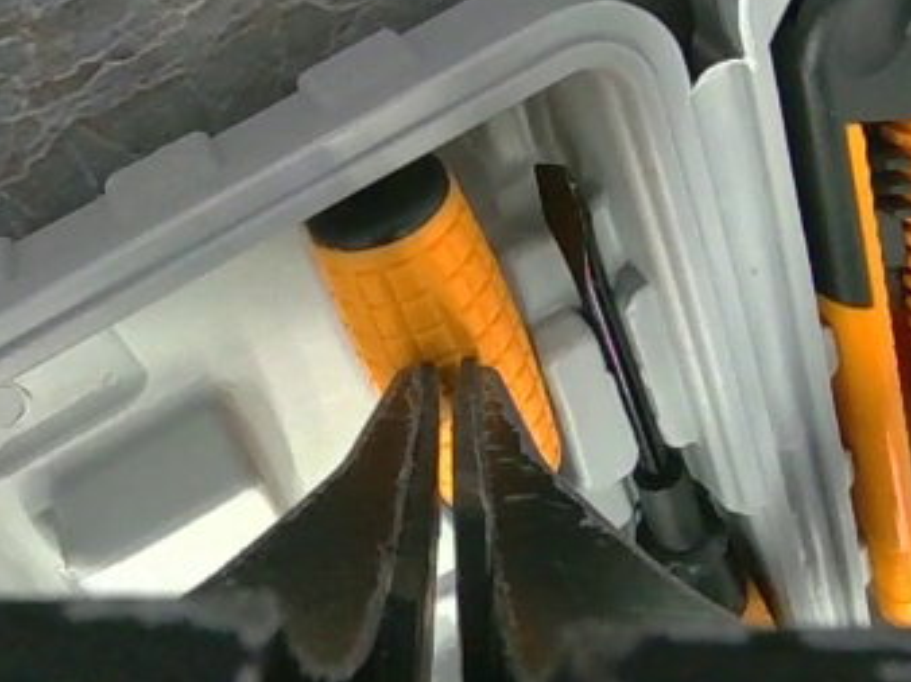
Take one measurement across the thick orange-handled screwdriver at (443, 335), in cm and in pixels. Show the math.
True size ≈ 1.9 cm
Edges: (370, 372), (512, 301)
Size in pixels = √((512 - 370)² + (372 - 301)²) = 159 px
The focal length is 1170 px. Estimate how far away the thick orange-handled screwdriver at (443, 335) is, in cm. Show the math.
Depth = focal length · true size / size in pixels = 1170 · 1.9 / 159 = 14.0 cm
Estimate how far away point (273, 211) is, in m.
0.122
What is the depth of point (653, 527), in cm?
19.0
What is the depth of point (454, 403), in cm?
12.8
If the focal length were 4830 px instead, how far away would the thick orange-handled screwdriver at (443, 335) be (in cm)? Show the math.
Depth = focal length · true size / size in pixels = 4830 · 1.9 / 159 = 57.7 cm
